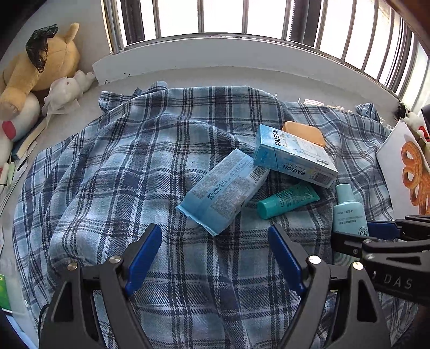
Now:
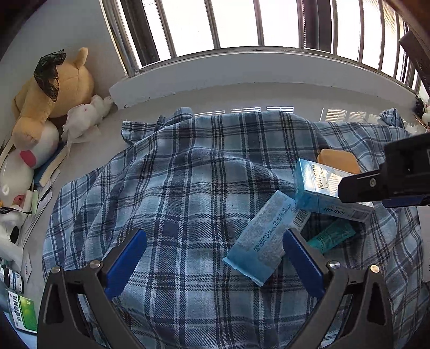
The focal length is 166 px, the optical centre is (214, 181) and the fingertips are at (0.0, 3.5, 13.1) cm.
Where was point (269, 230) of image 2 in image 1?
[224, 180]
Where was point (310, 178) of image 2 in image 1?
[268, 137]
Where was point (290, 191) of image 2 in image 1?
[250, 152]
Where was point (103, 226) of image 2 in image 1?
[70, 183]
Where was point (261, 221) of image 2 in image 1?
[217, 172]
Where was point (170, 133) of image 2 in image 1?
[143, 101]
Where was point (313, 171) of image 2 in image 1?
[273, 134]
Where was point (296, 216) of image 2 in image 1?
[254, 171]
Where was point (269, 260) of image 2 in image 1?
[223, 208]
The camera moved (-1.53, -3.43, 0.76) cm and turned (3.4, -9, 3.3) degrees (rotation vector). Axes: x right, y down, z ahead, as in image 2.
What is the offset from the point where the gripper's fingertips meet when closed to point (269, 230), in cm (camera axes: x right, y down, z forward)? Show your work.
In image 1: (224, 180)
Lens distortion: too large to triangulate
Depth ≈ 12.7 cm
Right of the camera ≈ 4.5 cm
Down from the camera ≈ 4.1 cm
From the fingertips = (right, down, depth) − fingertips = (4.5, 4.1, 12.7) − (0.0, 3.5, 13.1) = (4.5, 0.6, -0.4) cm
Would the fingertips close on that exact spot? maybe
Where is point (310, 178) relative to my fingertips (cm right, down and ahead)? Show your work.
In image 1: (268, 137)
Lens distortion: too large to triangulate
Depth ≈ 13.3 cm
Right of the camera ≈ 8.7 cm
Down from the camera ≈ -0.3 cm
From the fingertips = (right, down, depth) − fingertips = (8.7, -0.3, 13.3) − (0.0, 3.5, 13.1) = (8.7, -3.8, 0.2) cm
Would the fingertips close on that exact spot? no
